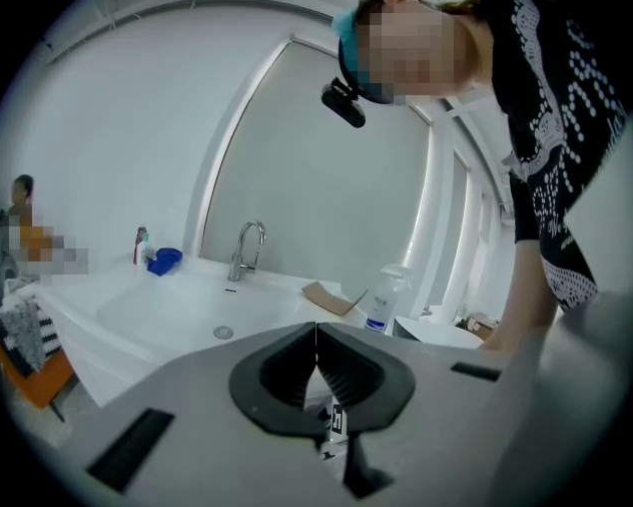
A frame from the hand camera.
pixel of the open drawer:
no open drawer visible
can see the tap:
yes
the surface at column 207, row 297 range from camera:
0.449 meters
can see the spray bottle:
yes
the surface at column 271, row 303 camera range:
0.545 meters
